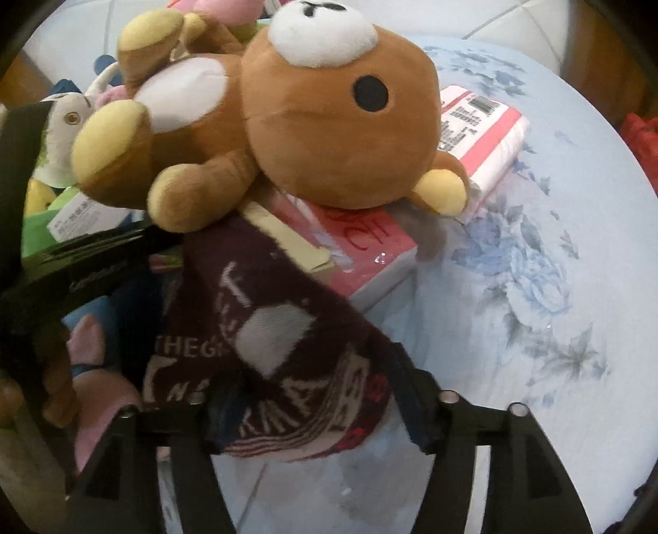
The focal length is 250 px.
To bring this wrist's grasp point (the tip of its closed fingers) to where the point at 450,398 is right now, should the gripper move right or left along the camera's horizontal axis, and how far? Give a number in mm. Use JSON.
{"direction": "right", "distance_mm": 42}

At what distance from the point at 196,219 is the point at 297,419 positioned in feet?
0.315

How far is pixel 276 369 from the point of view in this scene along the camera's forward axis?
0.089m

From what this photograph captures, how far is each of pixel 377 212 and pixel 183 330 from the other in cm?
16.3

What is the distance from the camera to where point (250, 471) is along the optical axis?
14.4 cm

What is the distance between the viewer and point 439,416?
6.9 centimetres

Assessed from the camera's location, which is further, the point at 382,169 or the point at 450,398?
the point at 382,169

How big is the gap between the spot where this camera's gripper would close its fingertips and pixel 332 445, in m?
0.050

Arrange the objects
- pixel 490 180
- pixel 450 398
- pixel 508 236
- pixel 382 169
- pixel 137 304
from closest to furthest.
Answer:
pixel 450 398 → pixel 382 169 → pixel 490 180 → pixel 508 236 → pixel 137 304

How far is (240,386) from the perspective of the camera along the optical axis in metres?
0.089

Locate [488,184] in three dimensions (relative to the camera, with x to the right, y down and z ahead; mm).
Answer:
(106, -62, 130)

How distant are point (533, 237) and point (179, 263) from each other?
295 mm

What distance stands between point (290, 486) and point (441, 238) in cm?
21.1

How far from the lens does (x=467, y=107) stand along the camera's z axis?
0.145 meters

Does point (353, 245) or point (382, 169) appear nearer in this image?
point (382, 169)

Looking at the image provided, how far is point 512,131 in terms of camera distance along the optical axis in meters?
0.129

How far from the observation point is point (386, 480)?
124 millimetres

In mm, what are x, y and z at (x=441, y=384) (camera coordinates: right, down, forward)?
(74, 65, 139)

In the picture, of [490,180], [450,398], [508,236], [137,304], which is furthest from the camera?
[137,304]

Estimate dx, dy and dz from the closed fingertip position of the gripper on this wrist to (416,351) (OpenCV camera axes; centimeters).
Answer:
(5.7, 0.9, 1.9)

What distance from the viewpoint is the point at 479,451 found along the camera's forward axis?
0.375ft

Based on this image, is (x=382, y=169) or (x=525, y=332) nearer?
(x=382, y=169)

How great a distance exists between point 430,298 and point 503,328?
0.058 meters

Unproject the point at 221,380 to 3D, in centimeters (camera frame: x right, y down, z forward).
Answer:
(-4.0, 3.9, 8.7)

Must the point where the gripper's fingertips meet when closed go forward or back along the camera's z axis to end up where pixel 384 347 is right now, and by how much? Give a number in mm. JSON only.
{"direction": "back", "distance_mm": 25}

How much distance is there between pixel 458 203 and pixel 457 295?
0.203ft

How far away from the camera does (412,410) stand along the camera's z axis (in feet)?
0.245
